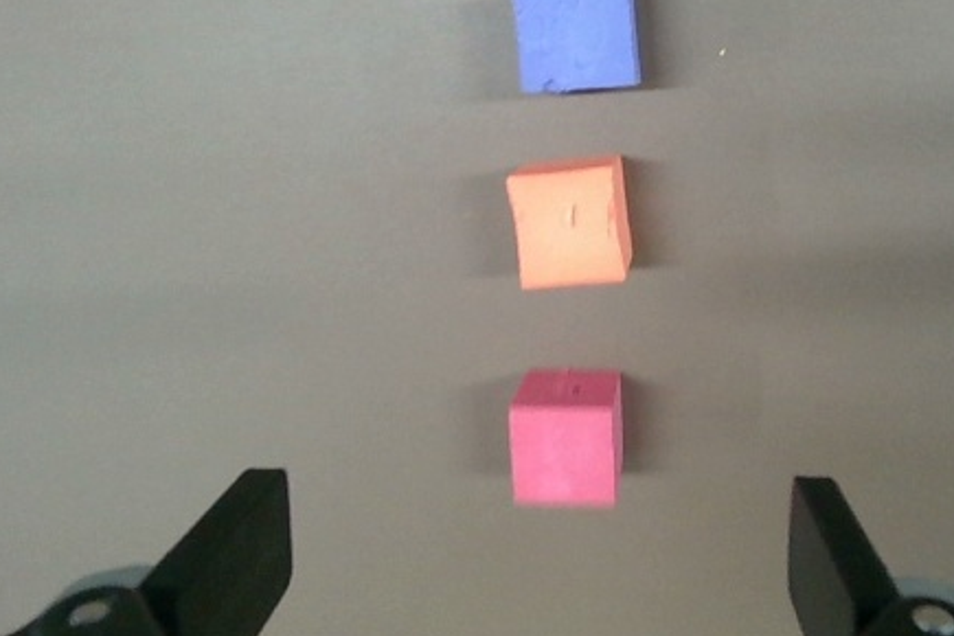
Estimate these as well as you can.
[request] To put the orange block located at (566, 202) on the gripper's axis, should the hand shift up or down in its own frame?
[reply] up
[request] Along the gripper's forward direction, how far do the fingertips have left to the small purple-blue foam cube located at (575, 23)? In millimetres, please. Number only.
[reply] 297
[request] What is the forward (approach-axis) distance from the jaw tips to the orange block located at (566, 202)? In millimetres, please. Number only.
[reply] 307
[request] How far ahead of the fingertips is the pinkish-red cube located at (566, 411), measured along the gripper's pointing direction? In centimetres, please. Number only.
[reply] 31.6
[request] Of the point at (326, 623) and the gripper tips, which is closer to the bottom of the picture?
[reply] The point at (326, 623)
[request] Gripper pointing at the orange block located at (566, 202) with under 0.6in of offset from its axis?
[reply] Nope
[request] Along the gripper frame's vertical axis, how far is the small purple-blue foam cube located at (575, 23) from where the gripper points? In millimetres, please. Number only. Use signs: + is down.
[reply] -131
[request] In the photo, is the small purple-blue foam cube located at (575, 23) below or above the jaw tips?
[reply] Above
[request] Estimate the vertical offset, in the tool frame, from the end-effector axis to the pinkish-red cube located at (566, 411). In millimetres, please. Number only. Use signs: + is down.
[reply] 85
